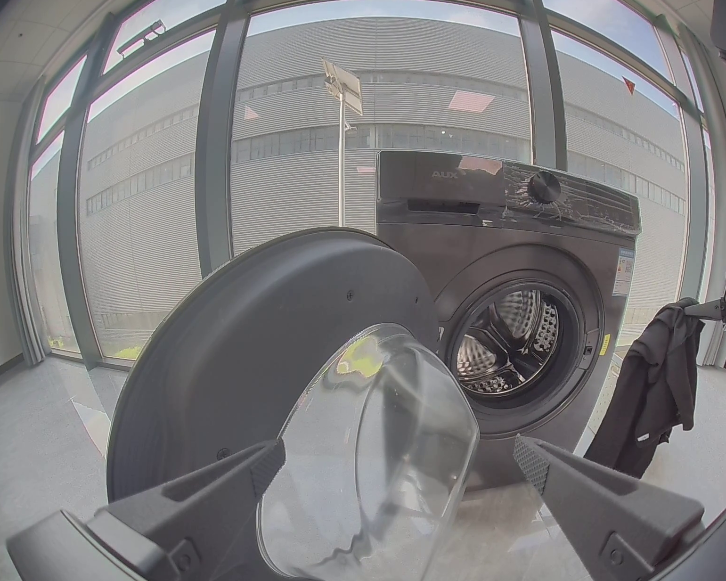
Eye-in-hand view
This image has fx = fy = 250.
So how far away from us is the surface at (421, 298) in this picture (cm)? 30.5 cm from the camera.
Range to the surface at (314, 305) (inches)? About 6.1 in from the camera.
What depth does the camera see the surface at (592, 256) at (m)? I'd say 0.370 m.
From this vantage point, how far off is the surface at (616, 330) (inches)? 15.5 in.
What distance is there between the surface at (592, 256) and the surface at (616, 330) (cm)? About 21.7 cm apart.
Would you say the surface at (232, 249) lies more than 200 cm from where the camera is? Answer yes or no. no
